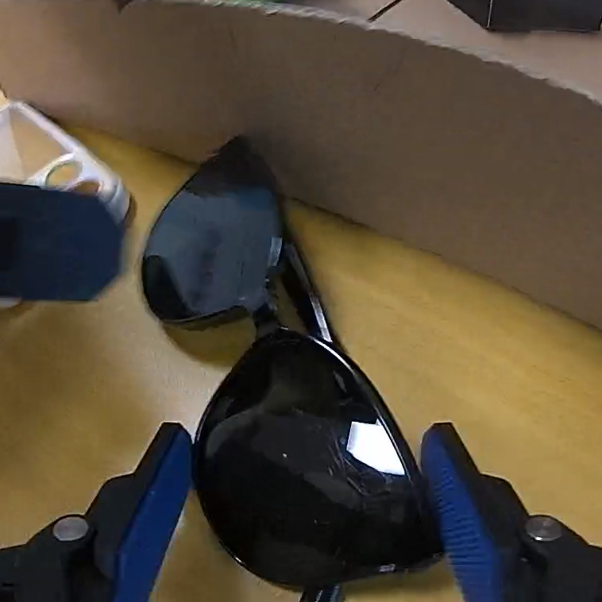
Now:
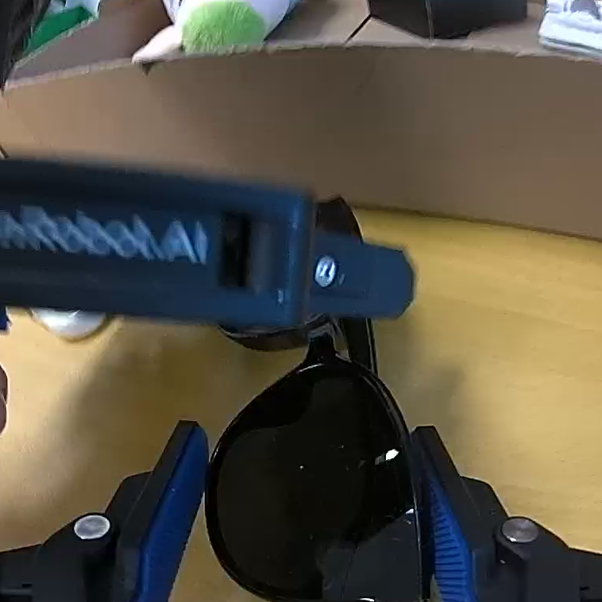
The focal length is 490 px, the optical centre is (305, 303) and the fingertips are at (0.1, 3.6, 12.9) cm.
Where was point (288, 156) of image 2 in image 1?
[277, 145]
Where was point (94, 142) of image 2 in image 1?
[65, 77]
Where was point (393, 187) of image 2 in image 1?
[394, 212]
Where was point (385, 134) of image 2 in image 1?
[398, 150]
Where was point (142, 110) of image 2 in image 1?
[115, 52]
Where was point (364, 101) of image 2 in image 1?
[377, 100]
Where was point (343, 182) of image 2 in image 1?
[334, 190]
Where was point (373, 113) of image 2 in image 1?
[389, 120]
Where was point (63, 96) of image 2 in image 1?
[36, 19]
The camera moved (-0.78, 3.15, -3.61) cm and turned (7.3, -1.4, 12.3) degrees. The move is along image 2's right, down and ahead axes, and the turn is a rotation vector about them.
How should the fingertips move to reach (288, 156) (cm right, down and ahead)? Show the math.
In image 1: (277, 145)
Lens distortion: small
Without the rotation = (277, 145) rotated by (-7.3, 1.4, -12.3) degrees = (264, 219)
Disparity in y = 219 − 156 = 63 px
Pixels from centre = 219 − 303 = -84 px
Depth = (focal length × move down − pixels from centre × move ahead) ÷ disparity = (490 × 3.15 − (-84) × (-3.61)) ÷ 63 = (1543.5 − 303.24) ÷ 63 = 1240.26 ÷ 63 = 19.7 cm
Right of the camera ≈ -0.7 cm
Down from the camera ≈ -6.1 cm
From the fingertips = (right, down, depth) − fingertips = (-0.7, -6.1, 19.7) − (0.1, 3.6, 12.9) = (-0.8, -9.7, 6.8) cm
Would the fingertips close on that exact spot? no
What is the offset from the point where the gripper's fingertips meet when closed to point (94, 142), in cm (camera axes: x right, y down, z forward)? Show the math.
In image 1: (65, 77)
Lens distortion: too large to triangulate
Estimated depth ≈ 22.9 cm
Right of the camera ≈ -11.0 cm
Down from the camera ≈ -8.4 cm
From the fingertips = (right, down, depth) − fingertips = (-11.0, -8.4, 22.9) − (0.1, 3.6, 12.9) = (-11.1, -12.0, 10.0) cm
Would the fingertips close on that exact spot? no
